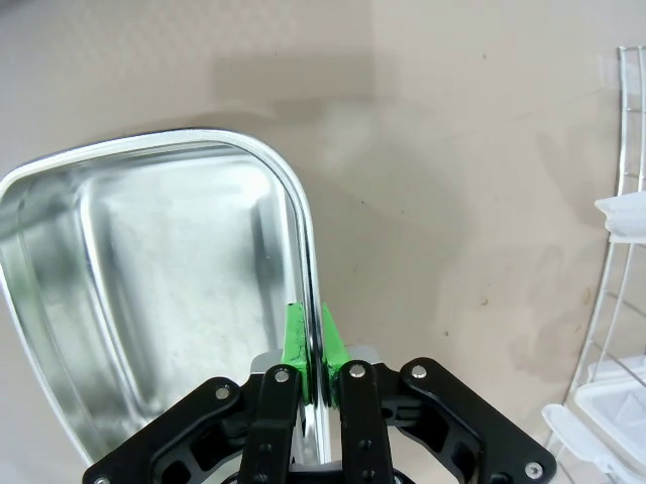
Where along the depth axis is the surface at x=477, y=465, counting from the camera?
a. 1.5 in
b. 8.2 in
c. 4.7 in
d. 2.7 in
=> d
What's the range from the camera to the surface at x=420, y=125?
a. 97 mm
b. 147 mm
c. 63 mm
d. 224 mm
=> b
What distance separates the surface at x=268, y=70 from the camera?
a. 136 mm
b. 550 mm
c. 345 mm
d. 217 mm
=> a
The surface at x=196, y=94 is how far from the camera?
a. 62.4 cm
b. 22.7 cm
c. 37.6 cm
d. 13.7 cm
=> d
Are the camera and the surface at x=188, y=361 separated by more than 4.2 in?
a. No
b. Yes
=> b
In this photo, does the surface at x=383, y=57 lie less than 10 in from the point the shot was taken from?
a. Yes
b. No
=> a
